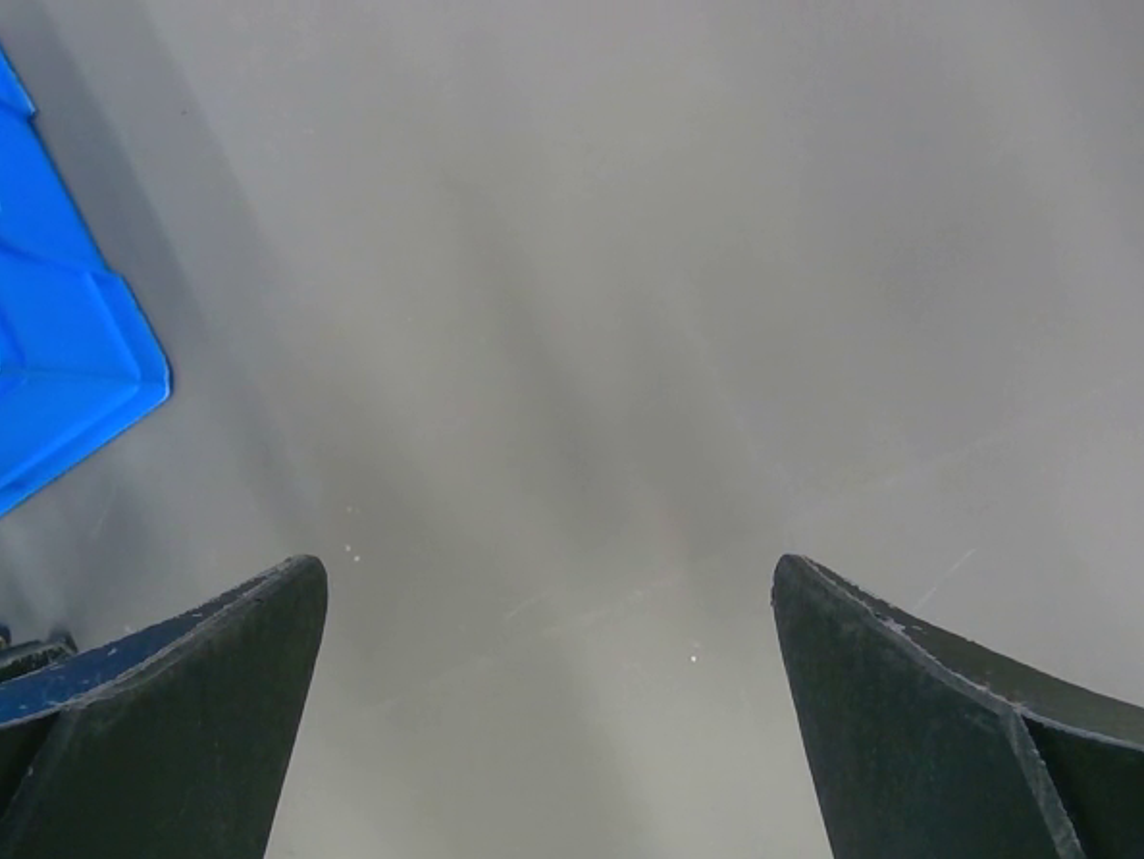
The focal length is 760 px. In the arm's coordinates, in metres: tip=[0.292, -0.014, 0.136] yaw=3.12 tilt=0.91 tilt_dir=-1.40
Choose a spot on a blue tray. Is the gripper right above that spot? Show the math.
Blue tray: at (58, 364)
Going straight down, the gripper lands at: (631, 530)
Error right in the image ≈ -0.186 m
Error up in the image ≈ 0.055 m
Image right, in the arm's axes = (cos(yaw), sin(yaw)) = (cos(3.12), sin(3.12)) = (-1.000, 0.022)
Image up, in the arm's axes = (-sin(yaw), cos(yaw)) = (-0.022, -1.000)
Move = error right × image right + error up × image up = -0.186 × (-1.000, 0.022) + 0.055 × (-0.022, -1.000) = (0.185, -0.059) m
Target = tip + move = (0.292, -0.014) + (0.185, -0.059) = (0.477, -0.073) m
Distance to move = √(0.185² + (-0.059)²) = 0.194 m
Lined up (within 0.02 m)? 0.194 ≥ 0.02, so no
